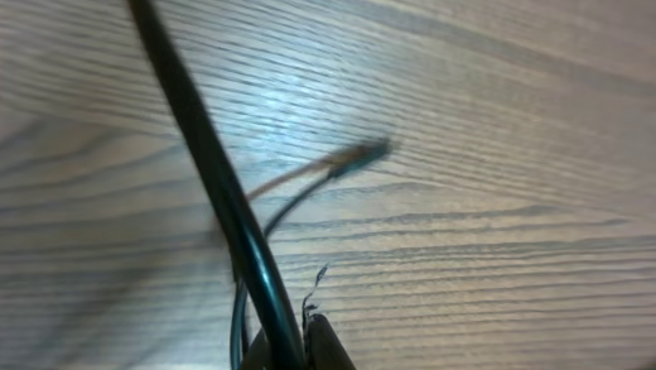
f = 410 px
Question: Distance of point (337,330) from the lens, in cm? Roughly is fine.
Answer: Estimated at 24 cm.

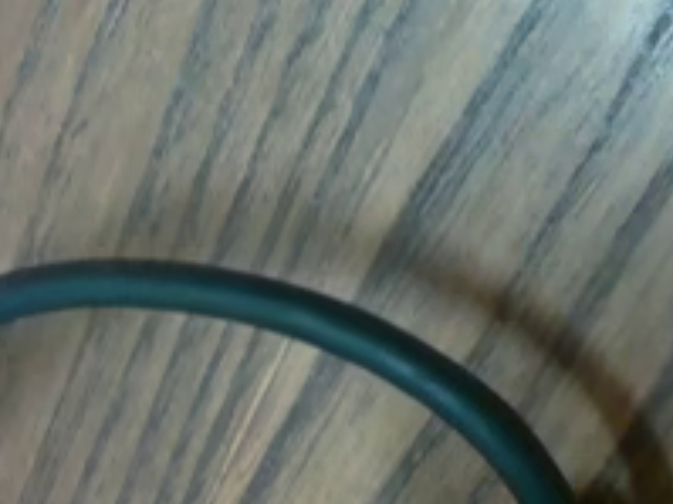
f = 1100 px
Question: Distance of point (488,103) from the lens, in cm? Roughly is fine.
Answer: Estimated at 10 cm.

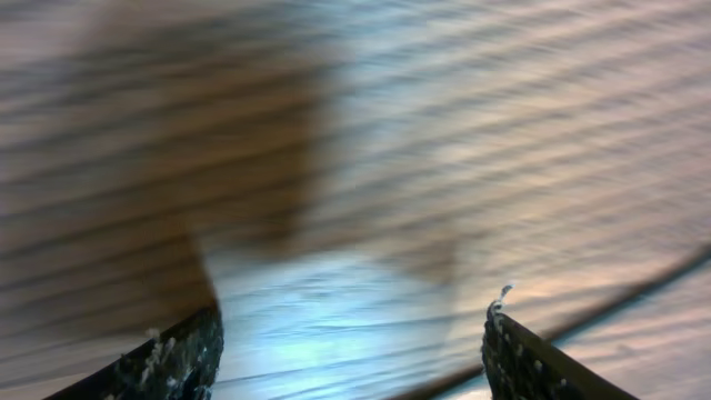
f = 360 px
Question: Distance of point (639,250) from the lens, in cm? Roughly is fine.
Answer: Estimated at 12 cm.

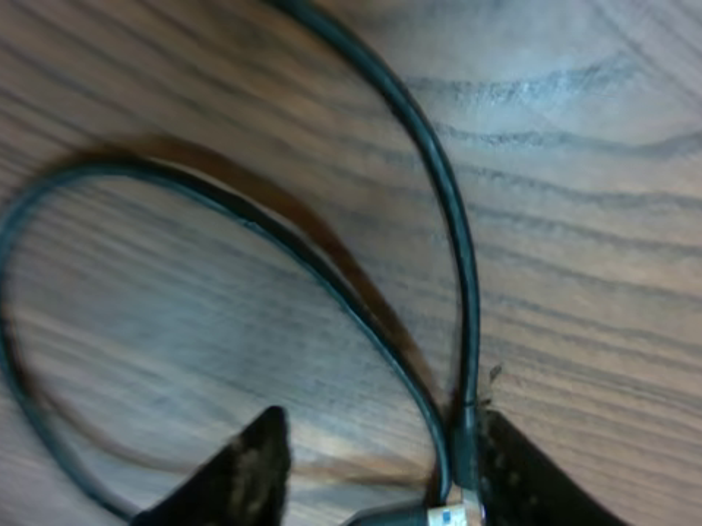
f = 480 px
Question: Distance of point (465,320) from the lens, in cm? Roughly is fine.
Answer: Estimated at 12 cm.

